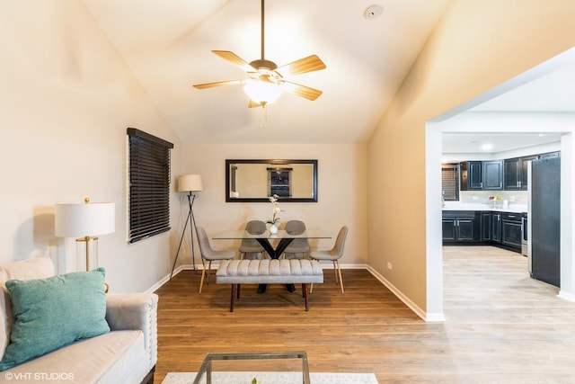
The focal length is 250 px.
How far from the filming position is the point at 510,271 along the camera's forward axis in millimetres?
4184

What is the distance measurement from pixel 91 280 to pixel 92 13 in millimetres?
2383

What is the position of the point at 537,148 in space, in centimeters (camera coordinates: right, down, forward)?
(534, -92, 527)

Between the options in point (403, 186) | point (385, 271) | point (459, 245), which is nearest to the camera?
point (403, 186)

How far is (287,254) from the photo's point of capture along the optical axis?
154 inches

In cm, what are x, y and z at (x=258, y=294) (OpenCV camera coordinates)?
(-39, 136, 329)

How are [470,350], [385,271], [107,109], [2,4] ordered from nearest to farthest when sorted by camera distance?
1. [2,4]
2. [470,350]
3. [107,109]
4. [385,271]

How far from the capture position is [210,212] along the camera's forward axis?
4.44 meters

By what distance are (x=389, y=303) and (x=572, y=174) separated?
2766 millimetres

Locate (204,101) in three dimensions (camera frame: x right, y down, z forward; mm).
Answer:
(-1138, -1243, 3381)

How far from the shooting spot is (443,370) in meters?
1.89

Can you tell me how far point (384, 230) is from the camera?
3662mm

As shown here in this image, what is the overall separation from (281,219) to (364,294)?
1836mm

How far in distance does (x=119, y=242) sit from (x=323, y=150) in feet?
10.9

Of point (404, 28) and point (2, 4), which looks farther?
point (404, 28)

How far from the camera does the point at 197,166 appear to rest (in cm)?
446

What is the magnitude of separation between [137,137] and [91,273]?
1862 mm

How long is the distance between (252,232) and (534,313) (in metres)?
3.66

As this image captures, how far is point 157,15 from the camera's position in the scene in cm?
229

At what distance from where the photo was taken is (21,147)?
1.68 m

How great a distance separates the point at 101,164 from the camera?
8.10 ft

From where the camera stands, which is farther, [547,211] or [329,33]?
[547,211]

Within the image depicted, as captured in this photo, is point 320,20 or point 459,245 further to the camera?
point 459,245
